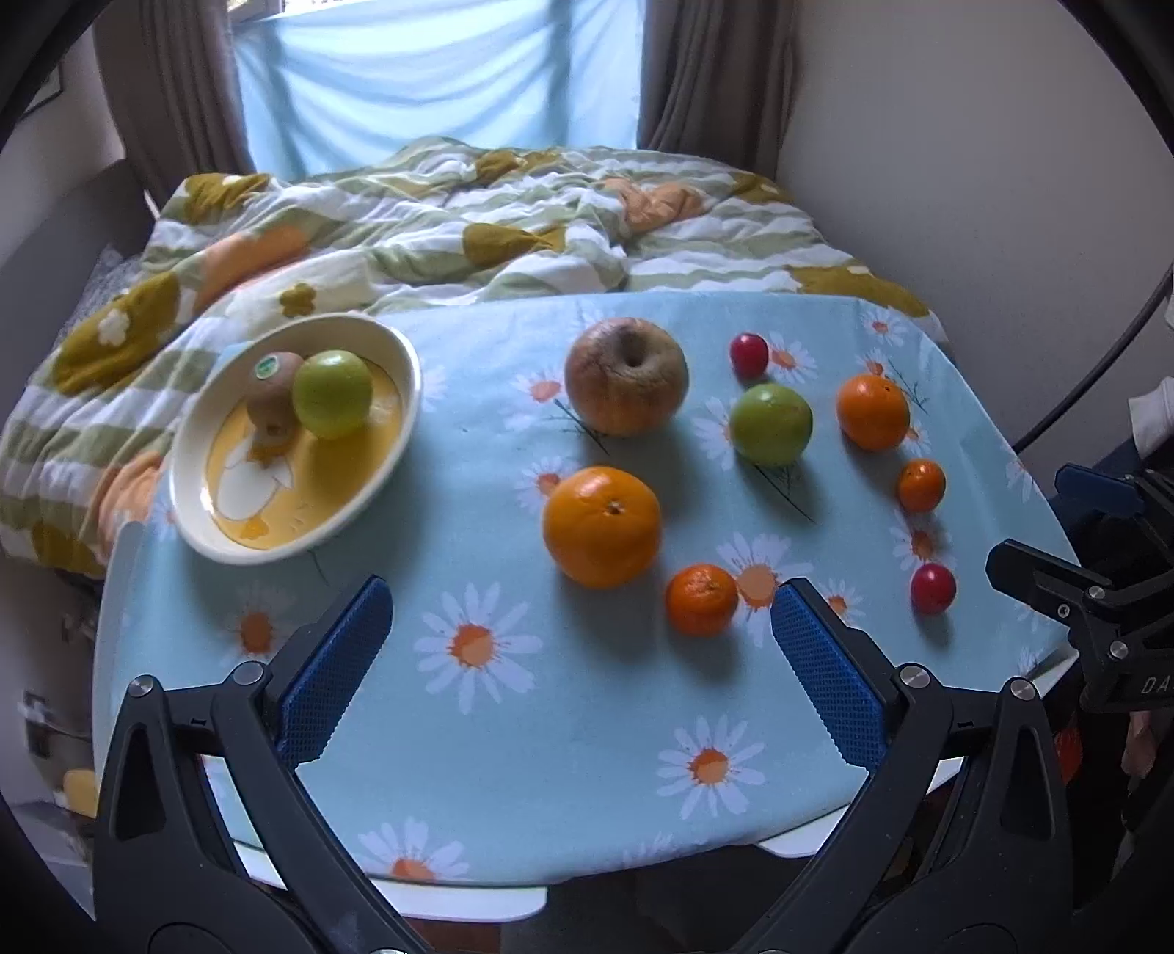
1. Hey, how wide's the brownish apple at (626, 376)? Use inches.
Approximately 2.8 in
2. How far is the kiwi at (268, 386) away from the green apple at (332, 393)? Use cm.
Approximately 6.7 cm
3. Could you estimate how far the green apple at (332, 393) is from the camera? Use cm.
Approximately 23.2 cm
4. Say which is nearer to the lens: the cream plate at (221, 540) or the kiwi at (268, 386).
The cream plate
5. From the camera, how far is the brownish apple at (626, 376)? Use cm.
Approximately 23.8 cm
